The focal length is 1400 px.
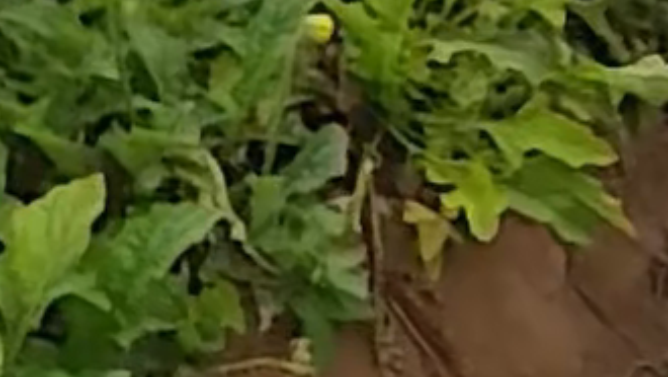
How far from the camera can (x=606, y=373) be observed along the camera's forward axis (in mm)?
1802

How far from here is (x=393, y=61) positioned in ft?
4.889

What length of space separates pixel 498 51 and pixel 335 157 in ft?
0.699

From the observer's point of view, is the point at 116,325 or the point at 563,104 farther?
the point at 563,104

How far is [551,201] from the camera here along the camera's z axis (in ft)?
4.758

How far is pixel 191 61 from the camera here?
4.773ft

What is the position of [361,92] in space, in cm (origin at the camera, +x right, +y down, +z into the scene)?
(3.0, -10.6, 155.2)

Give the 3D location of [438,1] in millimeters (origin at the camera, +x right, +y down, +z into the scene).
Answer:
(121, -219, 1642)

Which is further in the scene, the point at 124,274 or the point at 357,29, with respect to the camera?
the point at 357,29

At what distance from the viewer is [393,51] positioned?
1.472m

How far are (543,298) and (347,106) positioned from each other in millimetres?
434

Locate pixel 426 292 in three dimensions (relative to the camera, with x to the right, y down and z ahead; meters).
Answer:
(0.104, 0.119, 1.610)

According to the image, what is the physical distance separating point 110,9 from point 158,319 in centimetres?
40.1

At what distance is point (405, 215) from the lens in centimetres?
162.0

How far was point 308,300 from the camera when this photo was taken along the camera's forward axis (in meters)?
1.451

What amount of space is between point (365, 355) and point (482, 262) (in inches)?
14.28

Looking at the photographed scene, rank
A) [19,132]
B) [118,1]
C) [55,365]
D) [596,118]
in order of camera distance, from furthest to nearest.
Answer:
[596,118], [118,1], [19,132], [55,365]

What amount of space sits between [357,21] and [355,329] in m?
0.324

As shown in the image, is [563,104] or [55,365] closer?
[55,365]

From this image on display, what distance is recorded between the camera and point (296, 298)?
1.446 m

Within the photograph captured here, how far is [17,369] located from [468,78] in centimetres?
64.3

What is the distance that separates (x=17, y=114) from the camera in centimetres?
122.6

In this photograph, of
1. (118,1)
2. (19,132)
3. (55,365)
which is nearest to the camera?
(55,365)
